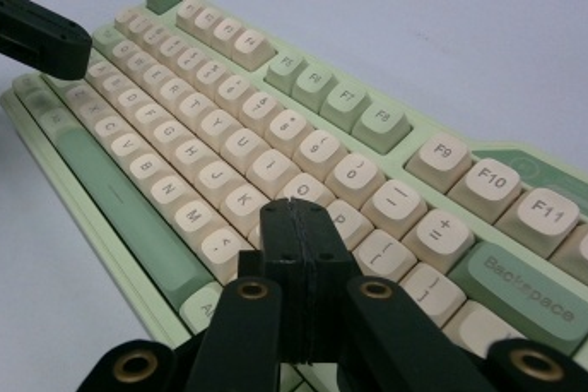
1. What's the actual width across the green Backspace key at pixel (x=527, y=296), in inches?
0.7 in
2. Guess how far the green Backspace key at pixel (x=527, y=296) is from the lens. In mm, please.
109 mm
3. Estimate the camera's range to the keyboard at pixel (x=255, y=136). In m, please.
0.165 m
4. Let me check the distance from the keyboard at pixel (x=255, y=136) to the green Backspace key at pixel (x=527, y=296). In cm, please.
11.4 cm
